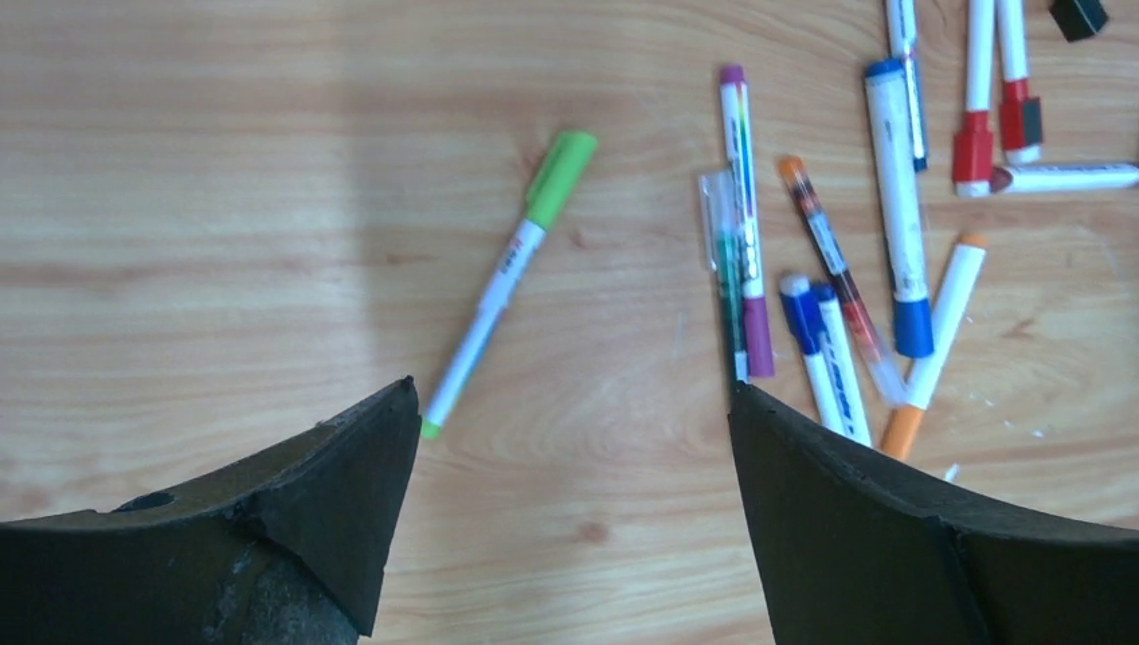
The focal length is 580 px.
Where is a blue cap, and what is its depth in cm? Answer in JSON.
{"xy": [911, 312], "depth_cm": 28.6}
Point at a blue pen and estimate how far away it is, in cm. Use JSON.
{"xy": [801, 305], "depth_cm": 27.0}
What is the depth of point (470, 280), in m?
0.243
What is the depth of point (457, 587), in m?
0.272
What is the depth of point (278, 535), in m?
0.079
